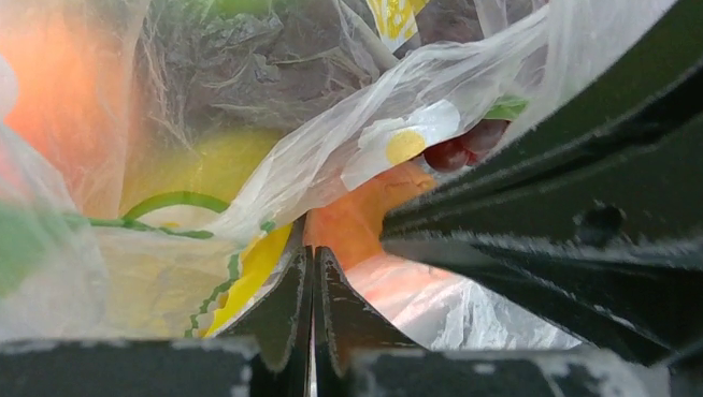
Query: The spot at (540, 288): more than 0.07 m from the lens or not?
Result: yes
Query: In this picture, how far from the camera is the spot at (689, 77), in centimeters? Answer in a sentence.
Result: Along the camera's viewing axis, the spot at (689, 77) is 7.7 cm out.
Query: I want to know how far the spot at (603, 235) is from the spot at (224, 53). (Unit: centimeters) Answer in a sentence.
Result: Measured in 3D, the distance from the spot at (603, 235) to the spot at (224, 53) is 12.3 cm.
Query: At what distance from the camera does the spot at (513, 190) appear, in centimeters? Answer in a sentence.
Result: The depth of the spot at (513, 190) is 11.0 cm.
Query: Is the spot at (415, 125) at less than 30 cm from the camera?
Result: yes
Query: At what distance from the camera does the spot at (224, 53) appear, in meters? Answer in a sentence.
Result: Relative to the camera, the spot at (224, 53) sits at a depth of 0.153 m.
